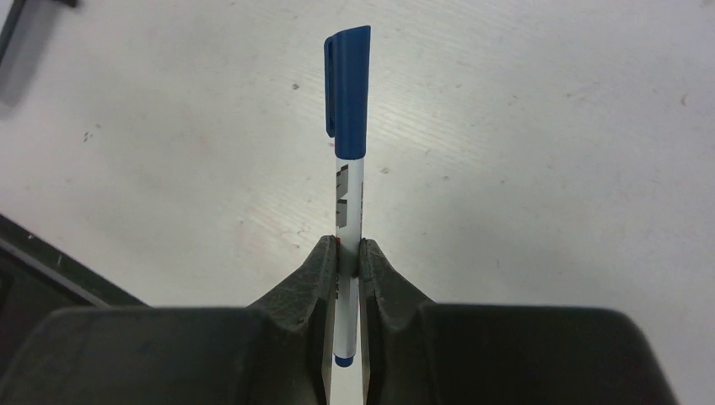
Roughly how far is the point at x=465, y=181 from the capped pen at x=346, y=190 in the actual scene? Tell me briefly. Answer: approx 0.148 meters
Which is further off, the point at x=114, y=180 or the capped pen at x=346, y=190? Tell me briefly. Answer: The point at x=114, y=180, I'd say.
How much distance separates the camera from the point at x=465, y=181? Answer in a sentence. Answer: I'd say 0.255 meters.
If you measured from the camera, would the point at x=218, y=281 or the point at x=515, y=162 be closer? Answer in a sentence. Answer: The point at x=515, y=162 is closest.
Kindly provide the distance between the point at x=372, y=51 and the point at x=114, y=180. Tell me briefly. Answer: Around 0.246 meters.
